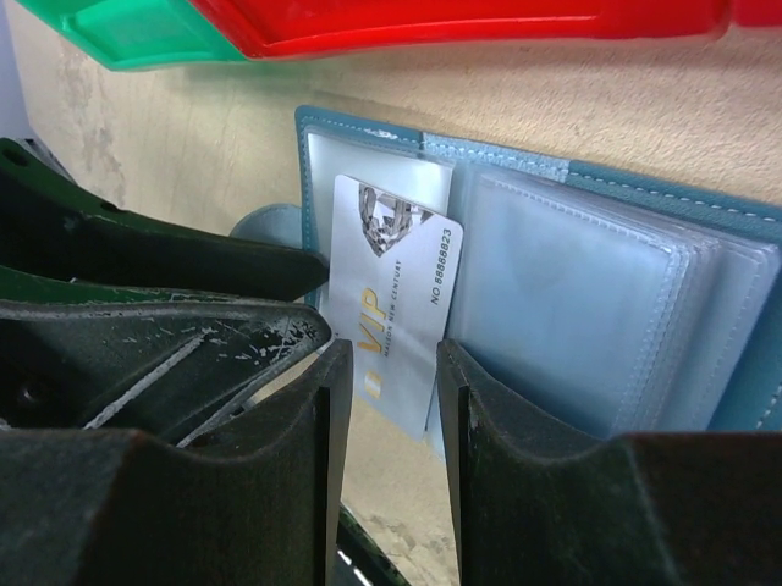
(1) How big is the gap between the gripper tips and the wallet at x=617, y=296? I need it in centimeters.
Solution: 7.0 cm
